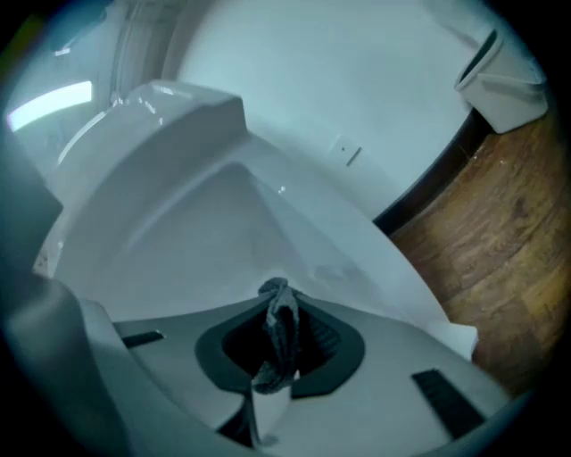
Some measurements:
Which is at a greater distance from the camera, the point at <197, 128> or the point at <293, 125>?
The point at <293, 125>
Which is at a greater distance from the camera, the point at <318, 211> or the point at <274, 268>?
The point at <274, 268>
Which is at a greater distance from the camera, the point at <310, 302> or the point at <221, 145>?
The point at <221, 145>
What distance is the point at <310, 207> from the camera at? Don't use digits.
One hundred millimetres
For the log: distance between the point at <318, 211> and the point at <221, 145>? Don't use digits.
One hundred eight millimetres
